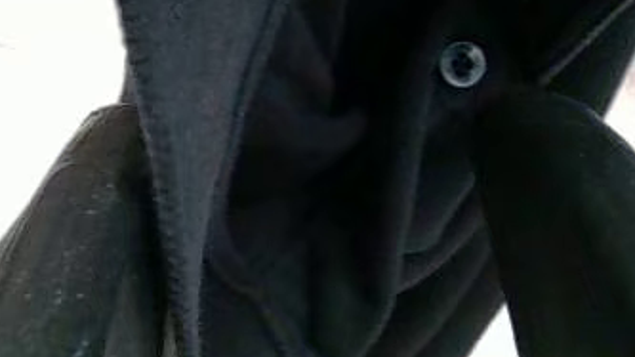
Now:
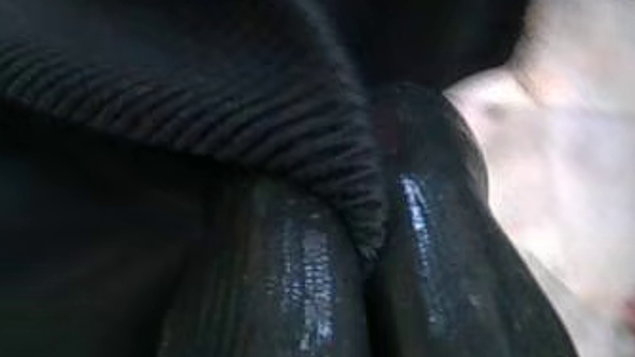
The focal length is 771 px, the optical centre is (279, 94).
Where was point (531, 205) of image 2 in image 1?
hidden
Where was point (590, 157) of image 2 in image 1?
out of view
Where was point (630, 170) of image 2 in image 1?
out of view
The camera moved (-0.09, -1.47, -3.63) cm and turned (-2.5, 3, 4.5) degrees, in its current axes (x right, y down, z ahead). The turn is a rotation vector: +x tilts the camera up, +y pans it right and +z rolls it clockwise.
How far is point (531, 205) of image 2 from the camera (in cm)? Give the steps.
Same point in image 1: hidden, so can't triangulate
Depth ≈ 99.4 cm
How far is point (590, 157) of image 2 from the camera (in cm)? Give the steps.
Same point in image 1: out of view, so can't triangulate
Depth ≈ 103.9 cm
